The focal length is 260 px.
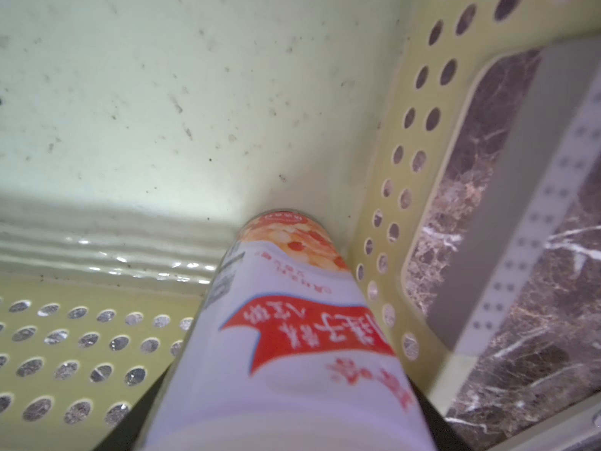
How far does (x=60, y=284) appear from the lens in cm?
14.1

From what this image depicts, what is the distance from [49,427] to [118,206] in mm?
94

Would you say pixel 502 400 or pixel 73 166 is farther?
pixel 502 400

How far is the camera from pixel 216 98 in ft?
0.395

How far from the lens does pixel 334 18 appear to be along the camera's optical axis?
0.116 metres

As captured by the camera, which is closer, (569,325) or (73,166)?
(73,166)

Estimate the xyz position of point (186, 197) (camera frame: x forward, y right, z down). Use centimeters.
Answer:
(13.6, -6.3, -1.4)

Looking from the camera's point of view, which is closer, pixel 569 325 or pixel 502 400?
pixel 569 325

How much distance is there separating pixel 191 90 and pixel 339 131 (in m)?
0.076

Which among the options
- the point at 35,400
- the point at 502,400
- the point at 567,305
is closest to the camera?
the point at 35,400

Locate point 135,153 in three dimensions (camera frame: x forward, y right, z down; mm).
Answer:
(124, -85, -35)

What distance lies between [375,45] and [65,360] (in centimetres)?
20.5

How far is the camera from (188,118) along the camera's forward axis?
0.122 m

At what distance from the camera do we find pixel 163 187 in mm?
132

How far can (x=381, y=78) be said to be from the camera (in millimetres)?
128

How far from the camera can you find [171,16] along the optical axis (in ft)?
0.349

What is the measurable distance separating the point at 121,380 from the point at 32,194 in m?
0.103

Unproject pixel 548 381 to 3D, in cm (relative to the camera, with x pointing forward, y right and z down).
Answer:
(23.3, 20.4, 12.0)

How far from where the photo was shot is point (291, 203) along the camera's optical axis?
145mm

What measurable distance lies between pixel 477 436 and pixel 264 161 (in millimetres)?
302

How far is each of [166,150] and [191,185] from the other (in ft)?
0.068

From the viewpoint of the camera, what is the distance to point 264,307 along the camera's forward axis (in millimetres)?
69

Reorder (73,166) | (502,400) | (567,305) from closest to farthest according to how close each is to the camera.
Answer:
(73,166) → (567,305) → (502,400)
